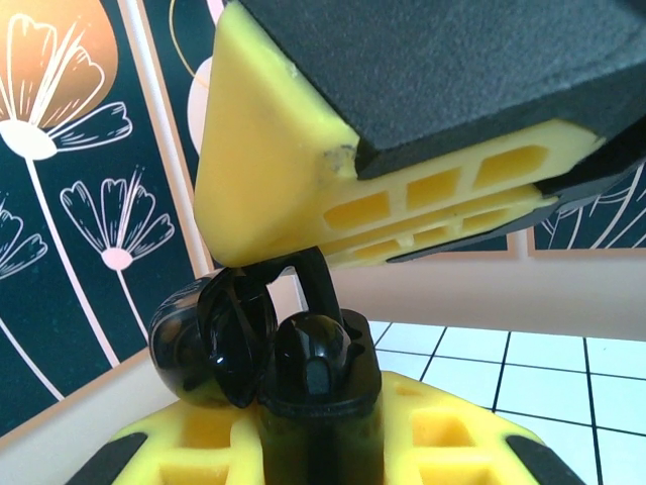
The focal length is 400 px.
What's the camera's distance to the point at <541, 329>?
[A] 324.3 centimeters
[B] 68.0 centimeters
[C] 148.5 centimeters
B
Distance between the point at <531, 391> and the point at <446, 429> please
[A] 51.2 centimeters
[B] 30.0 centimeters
A
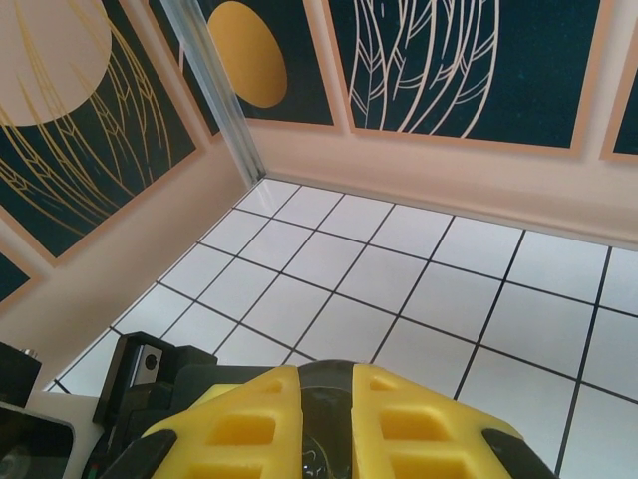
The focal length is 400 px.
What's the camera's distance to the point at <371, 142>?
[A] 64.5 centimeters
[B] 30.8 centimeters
A
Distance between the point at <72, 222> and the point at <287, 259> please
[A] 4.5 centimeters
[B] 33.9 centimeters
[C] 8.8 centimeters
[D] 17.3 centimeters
B
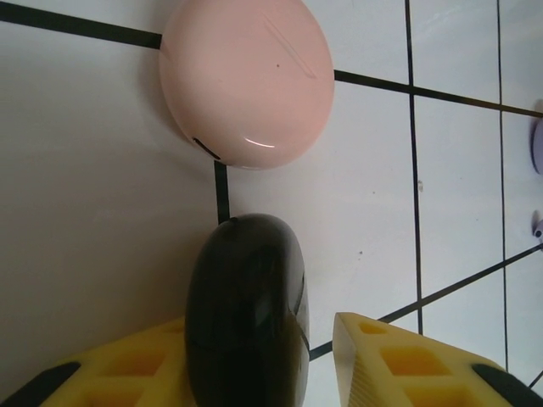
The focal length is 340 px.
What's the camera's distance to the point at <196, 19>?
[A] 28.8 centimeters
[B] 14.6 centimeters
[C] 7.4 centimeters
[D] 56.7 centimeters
C
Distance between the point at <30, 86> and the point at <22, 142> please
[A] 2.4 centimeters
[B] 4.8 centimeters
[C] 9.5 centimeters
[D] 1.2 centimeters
D
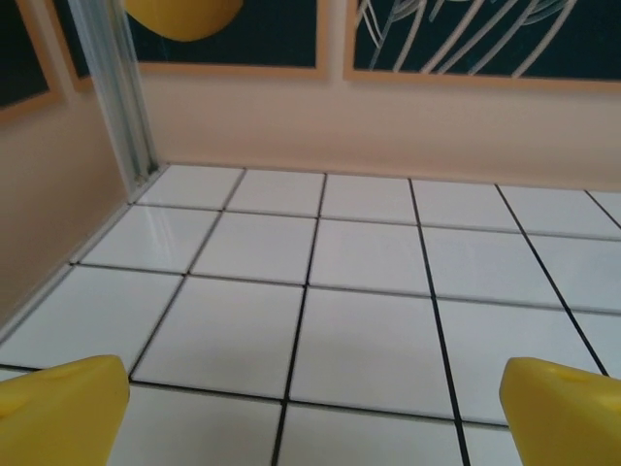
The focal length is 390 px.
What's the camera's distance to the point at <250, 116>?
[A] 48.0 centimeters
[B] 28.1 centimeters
A
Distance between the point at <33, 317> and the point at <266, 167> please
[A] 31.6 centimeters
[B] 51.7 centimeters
A
